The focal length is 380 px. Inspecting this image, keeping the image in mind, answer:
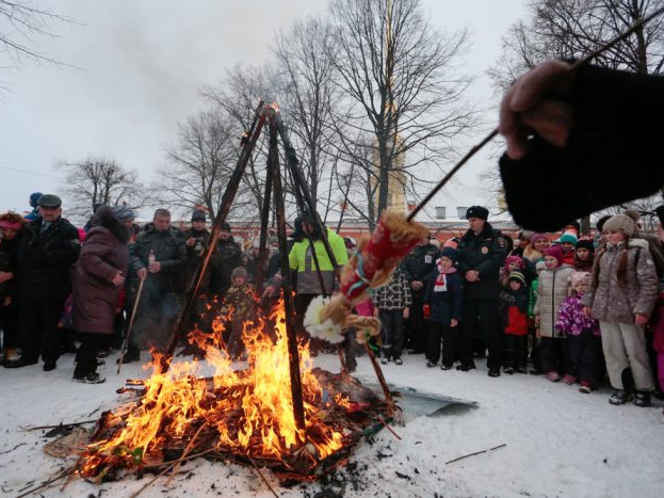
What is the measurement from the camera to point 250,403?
3515mm

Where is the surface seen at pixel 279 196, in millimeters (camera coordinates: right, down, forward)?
(-464, -467, 3374)

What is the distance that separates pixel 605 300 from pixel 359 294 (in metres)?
4.32

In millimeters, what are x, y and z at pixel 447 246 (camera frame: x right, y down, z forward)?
(1971, -40, 6519)

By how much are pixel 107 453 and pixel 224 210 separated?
2115 millimetres

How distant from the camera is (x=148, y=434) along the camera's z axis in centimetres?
312

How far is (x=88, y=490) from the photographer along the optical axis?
8.62 ft

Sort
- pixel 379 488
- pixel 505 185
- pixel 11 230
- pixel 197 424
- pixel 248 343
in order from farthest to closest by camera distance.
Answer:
pixel 11 230 > pixel 248 343 > pixel 197 424 > pixel 379 488 > pixel 505 185

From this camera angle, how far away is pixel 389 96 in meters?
15.1

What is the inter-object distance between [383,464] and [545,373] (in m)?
4.04

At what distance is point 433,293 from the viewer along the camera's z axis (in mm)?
6549

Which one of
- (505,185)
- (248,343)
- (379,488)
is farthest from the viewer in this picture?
(248,343)

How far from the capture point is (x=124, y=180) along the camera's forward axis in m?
39.6

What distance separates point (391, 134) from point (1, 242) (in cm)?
1288

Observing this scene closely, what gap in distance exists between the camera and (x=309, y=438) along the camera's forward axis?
10.0 feet

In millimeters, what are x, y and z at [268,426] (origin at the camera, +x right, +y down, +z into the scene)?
(-551, 1525, 3273)

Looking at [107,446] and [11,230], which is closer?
[107,446]

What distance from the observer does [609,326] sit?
4847 millimetres

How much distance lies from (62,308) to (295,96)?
13443 millimetres

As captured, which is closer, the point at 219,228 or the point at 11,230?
the point at 219,228

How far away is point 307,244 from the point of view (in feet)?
21.2

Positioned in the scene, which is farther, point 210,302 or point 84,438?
point 210,302

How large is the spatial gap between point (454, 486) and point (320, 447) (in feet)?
3.45
